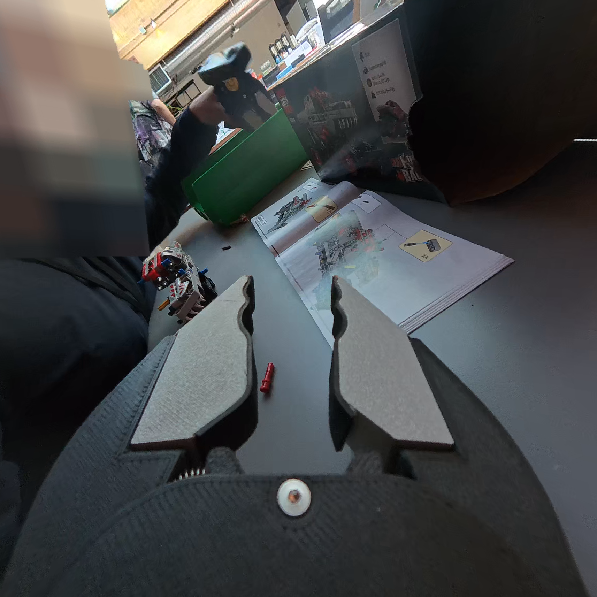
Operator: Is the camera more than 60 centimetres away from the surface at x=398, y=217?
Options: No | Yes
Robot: No
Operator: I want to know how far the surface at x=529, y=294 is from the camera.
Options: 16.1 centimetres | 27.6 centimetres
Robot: 16.1 centimetres
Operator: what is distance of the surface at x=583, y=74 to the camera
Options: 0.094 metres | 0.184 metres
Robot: 0.184 metres
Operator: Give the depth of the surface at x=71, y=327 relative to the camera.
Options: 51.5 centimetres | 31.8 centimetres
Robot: 31.8 centimetres
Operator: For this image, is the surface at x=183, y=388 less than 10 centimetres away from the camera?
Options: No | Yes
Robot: Yes
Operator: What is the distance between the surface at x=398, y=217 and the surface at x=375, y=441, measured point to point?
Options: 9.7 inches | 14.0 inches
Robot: 9.7 inches
